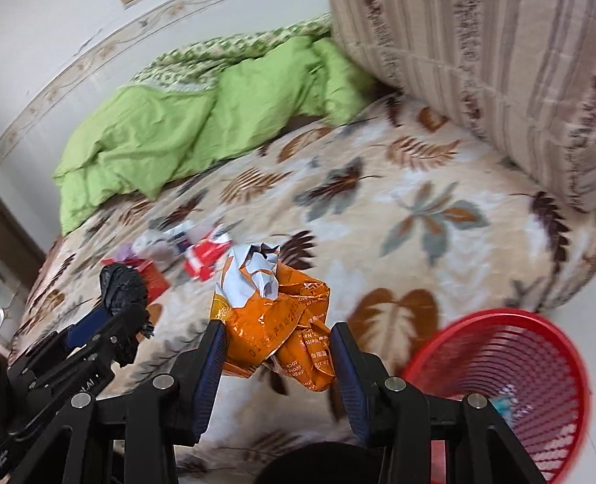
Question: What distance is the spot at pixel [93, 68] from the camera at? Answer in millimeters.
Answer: 724 mm from the camera.

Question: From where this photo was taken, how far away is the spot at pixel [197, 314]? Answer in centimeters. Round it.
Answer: About 36 cm from the camera.

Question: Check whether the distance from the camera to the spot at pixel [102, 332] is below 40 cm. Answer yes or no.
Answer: yes

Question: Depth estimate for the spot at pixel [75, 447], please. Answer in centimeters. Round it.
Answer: Its depth is about 4 cm.

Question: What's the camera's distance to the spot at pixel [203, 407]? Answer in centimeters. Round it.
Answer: That's 7 cm.

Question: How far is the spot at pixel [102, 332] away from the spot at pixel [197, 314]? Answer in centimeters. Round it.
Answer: roughly 21 cm

